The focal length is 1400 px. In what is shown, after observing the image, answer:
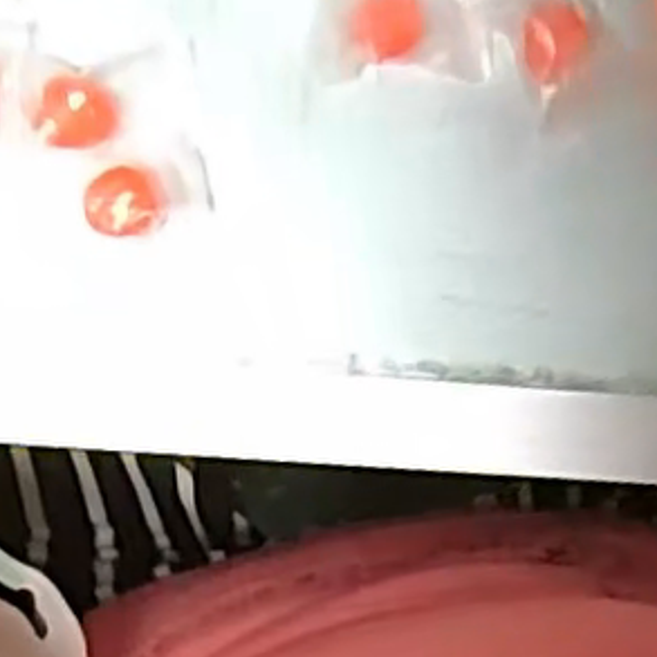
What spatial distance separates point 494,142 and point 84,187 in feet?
0.368

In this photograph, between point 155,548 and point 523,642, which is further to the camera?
point 155,548

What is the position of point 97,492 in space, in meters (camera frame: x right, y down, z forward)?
(-0.082, 0.058, 0.504)

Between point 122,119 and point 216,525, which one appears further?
point 216,525

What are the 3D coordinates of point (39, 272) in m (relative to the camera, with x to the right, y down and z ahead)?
(-0.076, -0.015, 0.376)

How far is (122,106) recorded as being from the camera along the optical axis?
37.8 cm

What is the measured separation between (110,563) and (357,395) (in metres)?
0.146

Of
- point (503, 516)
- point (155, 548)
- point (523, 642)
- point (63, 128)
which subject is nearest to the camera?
point (523, 642)

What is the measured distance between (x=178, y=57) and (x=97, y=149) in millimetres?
33

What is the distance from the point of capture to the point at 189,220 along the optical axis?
1.247 feet

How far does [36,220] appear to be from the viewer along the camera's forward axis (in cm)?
37.8

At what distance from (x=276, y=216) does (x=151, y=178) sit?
0.115ft

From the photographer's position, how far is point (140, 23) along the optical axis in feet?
1.255

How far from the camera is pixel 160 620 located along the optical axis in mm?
408

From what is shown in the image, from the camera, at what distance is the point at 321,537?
0.427 m

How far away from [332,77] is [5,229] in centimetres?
9.7

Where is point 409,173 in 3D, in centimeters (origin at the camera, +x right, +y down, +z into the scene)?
(2.2, -4.3, 38.5)

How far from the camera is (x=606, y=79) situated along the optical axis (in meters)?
0.380

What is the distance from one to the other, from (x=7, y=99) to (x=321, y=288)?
0.319 feet

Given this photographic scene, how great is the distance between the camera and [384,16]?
377 mm

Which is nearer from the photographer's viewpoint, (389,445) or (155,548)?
(389,445)

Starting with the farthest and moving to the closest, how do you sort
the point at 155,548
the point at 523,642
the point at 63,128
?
the point at 155,548 > the point at 63,128 > the point at 523,642

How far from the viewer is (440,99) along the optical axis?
0.383 m
